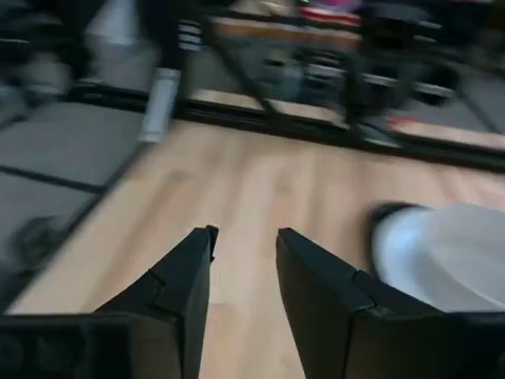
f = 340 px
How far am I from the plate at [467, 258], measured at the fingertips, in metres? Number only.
0.409

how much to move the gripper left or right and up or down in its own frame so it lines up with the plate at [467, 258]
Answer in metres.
right by 0.281, then down by 0.161

